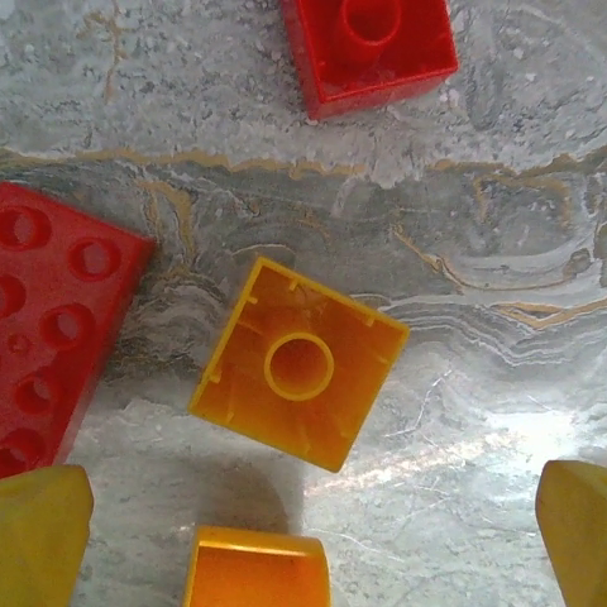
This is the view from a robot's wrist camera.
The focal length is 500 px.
Question: If the red brick @ x=372, y=48 should be pushed toward the orange brick @ x=258, y=569, do the fingers go on its left or right side in the camera image?
a: left
b: right
Answer: b

Question: Put a dot at the midpoint of the red brick @ x=372, y=48 and the orange brick @ x=258, y=569: is the red brick @ x=372, y=48 to the dot's right or left?
a: left
b: right
Answer: b

Question: Suppose the gripper picks items starting from the bottom of the frame and working up. Which of the red brick @ x=372, y=48 or the orange brick @ x=258, y=569 does it pick second?
a: the red brick
b: the orange brick
Answer: a

